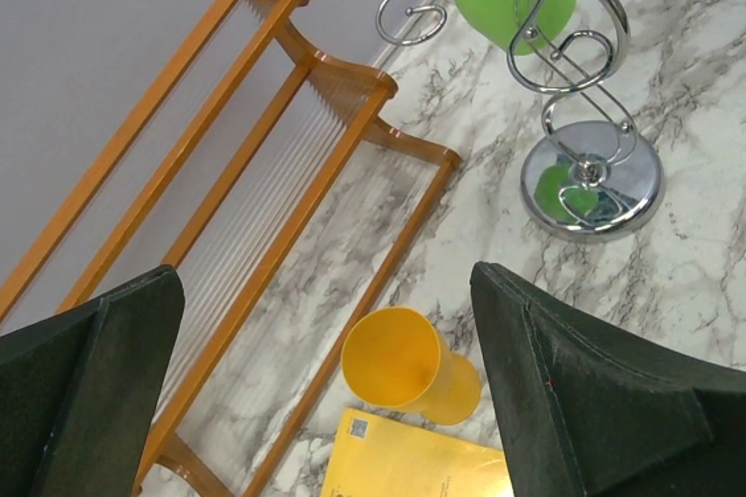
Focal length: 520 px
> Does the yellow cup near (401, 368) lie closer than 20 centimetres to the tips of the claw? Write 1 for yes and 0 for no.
0
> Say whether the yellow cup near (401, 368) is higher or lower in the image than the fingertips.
In the image, the yellow cup near (401, 368) appears lower than the fingertips.
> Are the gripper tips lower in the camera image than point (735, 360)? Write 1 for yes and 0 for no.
0.
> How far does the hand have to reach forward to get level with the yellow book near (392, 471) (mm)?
50 millimetres or so.
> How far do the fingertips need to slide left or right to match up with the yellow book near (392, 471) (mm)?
Roughly 49 millimetres to the right.
